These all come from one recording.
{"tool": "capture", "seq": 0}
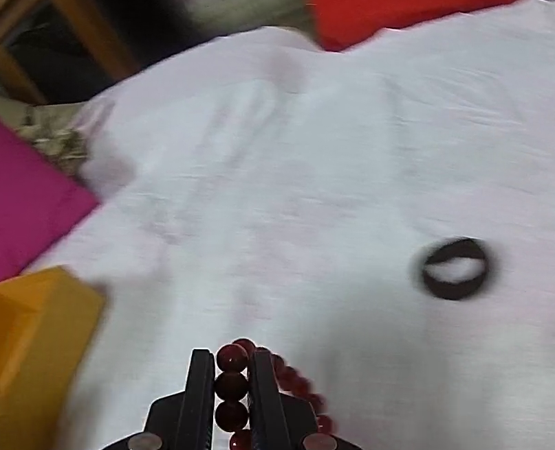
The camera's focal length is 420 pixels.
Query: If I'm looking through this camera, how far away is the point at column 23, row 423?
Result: 26.6 cm.
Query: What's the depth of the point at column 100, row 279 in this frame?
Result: 43.2 cm.
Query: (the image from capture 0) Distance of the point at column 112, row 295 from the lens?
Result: 39.5 cm.
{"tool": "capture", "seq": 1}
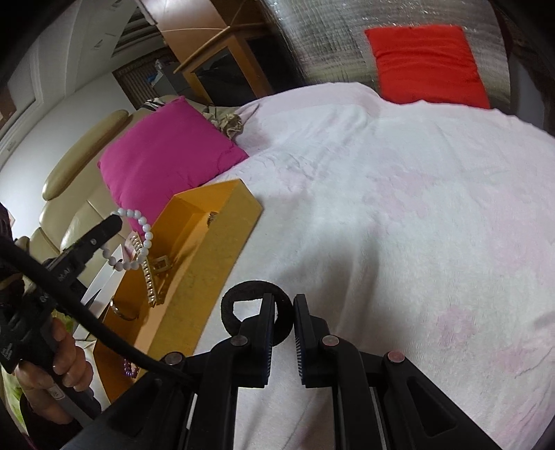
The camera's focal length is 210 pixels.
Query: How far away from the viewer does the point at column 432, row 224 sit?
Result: 18.3 cm.
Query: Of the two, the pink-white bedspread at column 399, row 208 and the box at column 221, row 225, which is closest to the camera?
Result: The pink-white bedspread.
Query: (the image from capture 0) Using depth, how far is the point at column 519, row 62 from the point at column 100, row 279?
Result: 50.9 cm.
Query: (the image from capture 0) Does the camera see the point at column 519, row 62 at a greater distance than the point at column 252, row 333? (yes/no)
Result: Yes.
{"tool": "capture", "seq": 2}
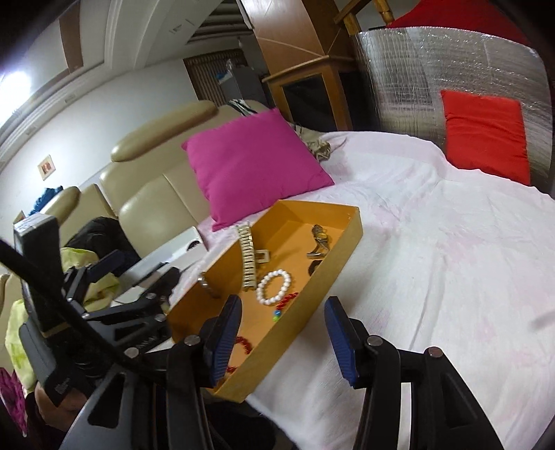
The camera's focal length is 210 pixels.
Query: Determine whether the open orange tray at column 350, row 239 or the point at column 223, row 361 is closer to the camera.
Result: The point at column 223, row 361.
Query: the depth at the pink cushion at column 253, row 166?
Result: 58.5 cm.
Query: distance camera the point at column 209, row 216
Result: 67.5 cm.
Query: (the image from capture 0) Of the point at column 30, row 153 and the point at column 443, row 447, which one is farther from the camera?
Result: The point at column 30, row 153.
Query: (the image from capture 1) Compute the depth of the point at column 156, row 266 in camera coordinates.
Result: 32.9 cm.
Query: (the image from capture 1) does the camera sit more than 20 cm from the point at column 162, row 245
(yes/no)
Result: Yes.
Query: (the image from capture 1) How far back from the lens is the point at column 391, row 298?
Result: 16.5 cm.
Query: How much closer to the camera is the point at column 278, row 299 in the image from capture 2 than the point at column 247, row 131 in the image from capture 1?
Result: 25.3 cm.
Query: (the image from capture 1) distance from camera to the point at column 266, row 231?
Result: 28.9 cm.
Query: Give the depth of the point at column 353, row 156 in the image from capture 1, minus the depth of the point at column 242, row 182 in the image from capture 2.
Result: -26.0 cm.
